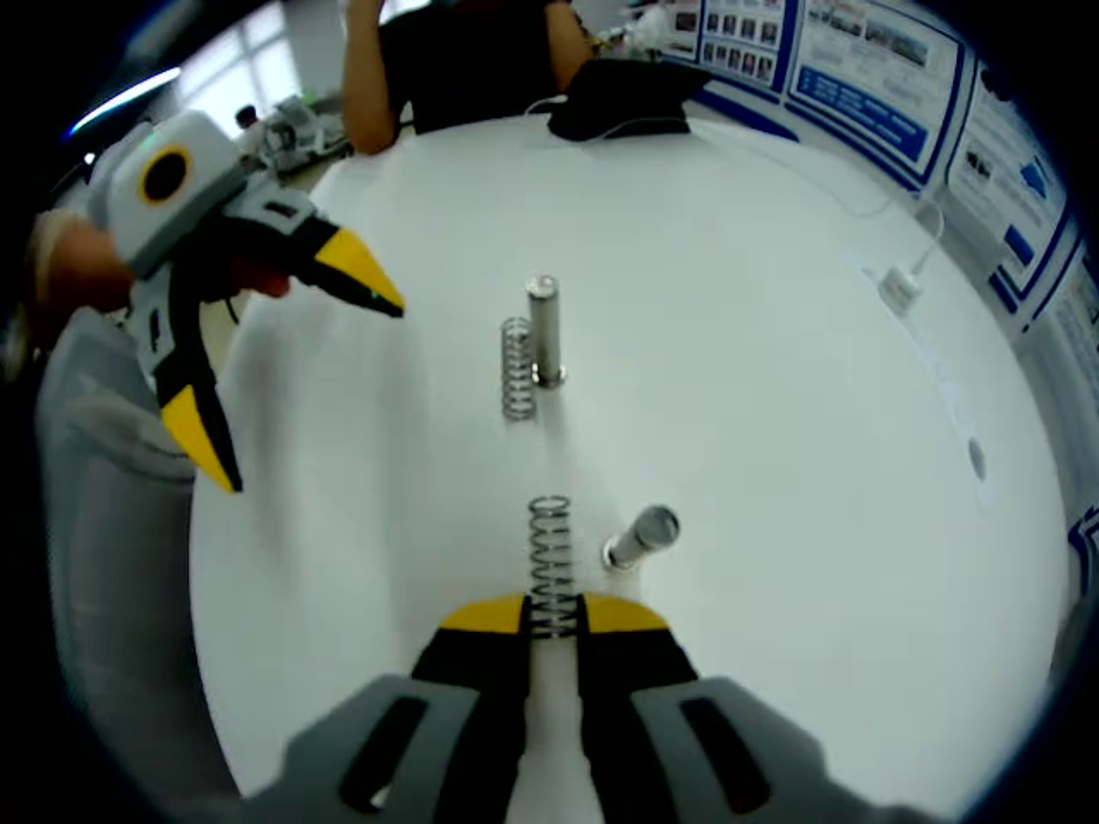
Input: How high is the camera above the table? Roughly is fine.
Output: 14 cm
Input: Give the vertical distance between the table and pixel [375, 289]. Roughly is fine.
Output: 6 cm
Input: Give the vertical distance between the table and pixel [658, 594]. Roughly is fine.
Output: 0 cm
